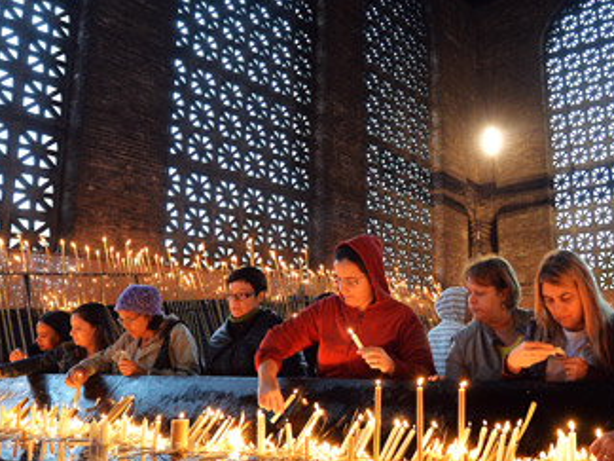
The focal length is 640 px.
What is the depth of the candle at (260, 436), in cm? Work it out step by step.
Opposite edges: (261, 409), (261, 457)
Actual size ≈ 15.4 cm
Size in the image = 457 - 409 = 48 px
Distance from the camera = focal length × actual size / size in the image = 640 × 15.4 / 48 = 205.3 cm
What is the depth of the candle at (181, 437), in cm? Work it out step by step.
Opposite edges: (180, 414), (178, 454)
Actual size ≈ 13.1 cm
Size in the image = √((180 - 178)² + (454 - 414)²) = 40 px
Distance from the camera = focal length × actual size / size in the image = 640 × 13.1 / 40 = 209.6 cm
